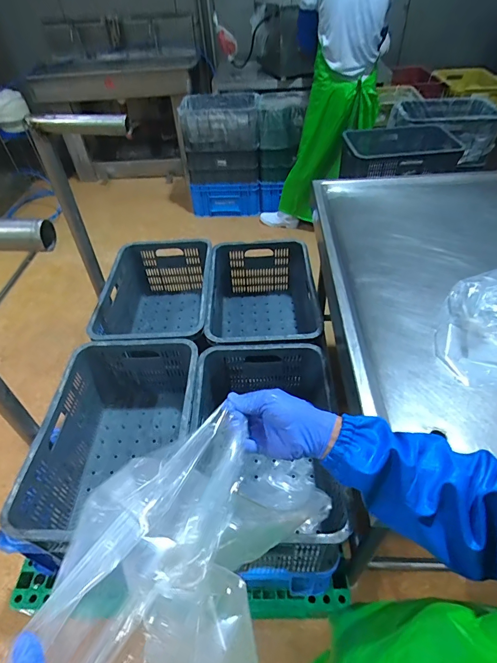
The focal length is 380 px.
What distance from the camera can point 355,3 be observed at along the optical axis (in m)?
1.664

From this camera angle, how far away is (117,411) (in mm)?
1212

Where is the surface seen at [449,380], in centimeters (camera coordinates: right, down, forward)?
(40.2, 9.9, 75.4)

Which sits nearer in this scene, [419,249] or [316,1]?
[419,249]

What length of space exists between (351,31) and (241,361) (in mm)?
1761

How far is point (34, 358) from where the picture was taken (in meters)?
2.015

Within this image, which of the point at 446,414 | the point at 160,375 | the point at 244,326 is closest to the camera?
the point at 446,414

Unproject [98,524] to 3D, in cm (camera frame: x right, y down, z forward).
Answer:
(-15.6, 20.1, 39.2)

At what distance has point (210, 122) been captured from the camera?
254.7 centimetres

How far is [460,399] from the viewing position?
0.727m

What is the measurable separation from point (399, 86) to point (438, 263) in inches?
76.98

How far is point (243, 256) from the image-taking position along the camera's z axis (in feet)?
4.985

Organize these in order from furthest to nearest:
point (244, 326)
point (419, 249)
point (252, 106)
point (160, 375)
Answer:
point (252, 106), point (244, 326), point (160, 375), point (419, 249)

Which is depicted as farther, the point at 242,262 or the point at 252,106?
the point at 252,106

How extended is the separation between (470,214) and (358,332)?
0.676 m

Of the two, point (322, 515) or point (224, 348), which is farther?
point (224, 348)

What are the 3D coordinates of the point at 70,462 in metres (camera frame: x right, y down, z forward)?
(-0.489, 0.358, 1.032)

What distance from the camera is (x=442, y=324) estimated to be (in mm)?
871

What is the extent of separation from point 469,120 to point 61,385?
2.327m

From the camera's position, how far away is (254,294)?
165.4cm

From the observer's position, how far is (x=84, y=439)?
1.123 meters

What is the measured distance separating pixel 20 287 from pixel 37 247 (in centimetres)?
224.0

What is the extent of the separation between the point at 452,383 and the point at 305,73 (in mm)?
2461
